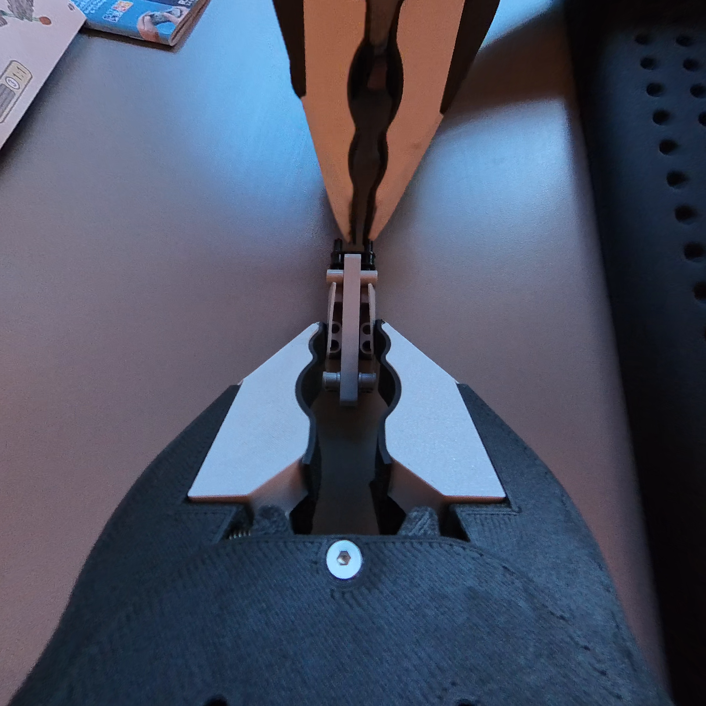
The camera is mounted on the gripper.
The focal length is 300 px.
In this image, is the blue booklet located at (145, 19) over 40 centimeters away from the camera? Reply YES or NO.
NO

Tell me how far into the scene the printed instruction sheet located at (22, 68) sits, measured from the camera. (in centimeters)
I'd estimate 19.3 centimeters.

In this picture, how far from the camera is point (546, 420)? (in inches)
It's roughly 5.5 inches from the lens.

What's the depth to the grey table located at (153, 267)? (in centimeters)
16.7 centimeters.

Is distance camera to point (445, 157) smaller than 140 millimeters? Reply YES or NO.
NO

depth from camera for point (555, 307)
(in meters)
The depth is 0.156 meters.

